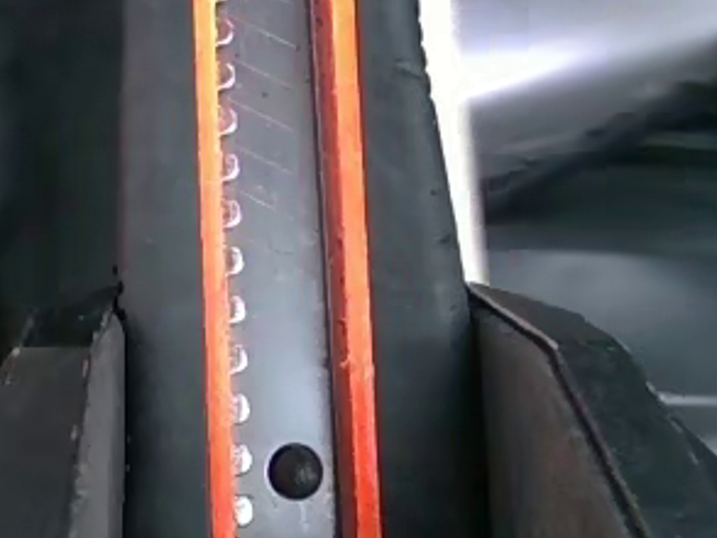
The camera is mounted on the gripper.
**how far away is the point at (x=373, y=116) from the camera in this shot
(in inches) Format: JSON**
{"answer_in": 4.1}

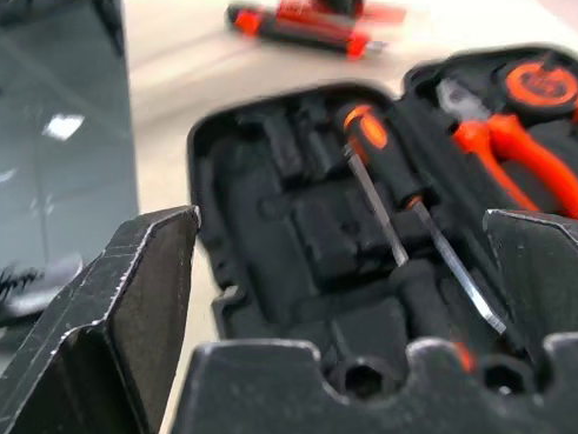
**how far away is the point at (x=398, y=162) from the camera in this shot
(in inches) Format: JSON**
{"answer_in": 11.0}

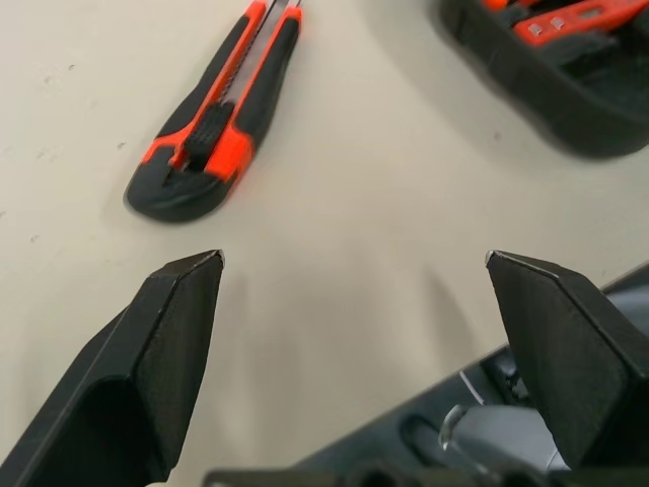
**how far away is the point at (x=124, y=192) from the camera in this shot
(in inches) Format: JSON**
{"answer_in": 6.5}

